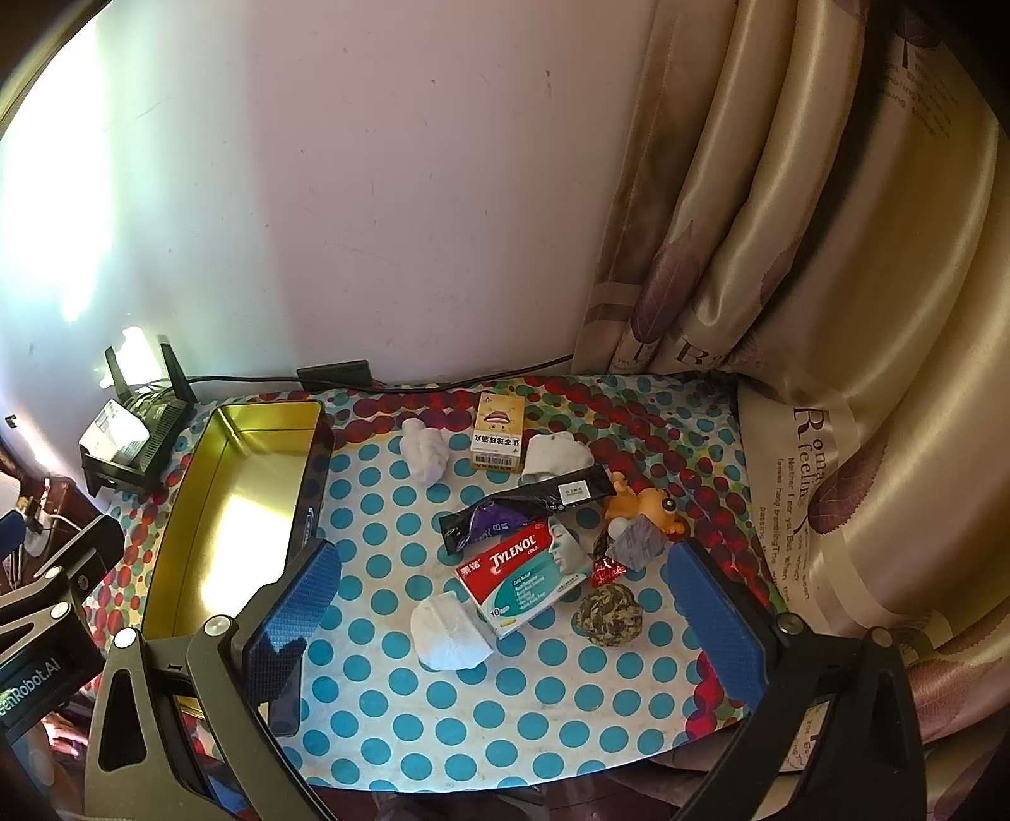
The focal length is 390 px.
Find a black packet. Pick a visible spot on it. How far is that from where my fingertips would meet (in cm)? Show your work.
Where the fingertips would meet: at (507, 536), depth ≈ 12.9 cm
Black packet: at (503, 511), depth ≈ 33.8 cm
Ahead = object depth - fingertip depth = 33.8 - 12.9 = 20.9 cm
Right of the fingertips ≈ -0.2 cm
Down from the fingertips ≈ 3.6 cm
Total distance = sqrt(ahead^2 + right^2 + down^2) = sqrt(20.9^2 + (-0.2)^2 + 3.6^2) = 21.2 cm
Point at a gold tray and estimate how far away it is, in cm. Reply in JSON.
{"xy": [250, 491], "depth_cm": 35.5}
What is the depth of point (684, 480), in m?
0.400
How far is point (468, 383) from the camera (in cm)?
47.5
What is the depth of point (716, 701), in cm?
24.0
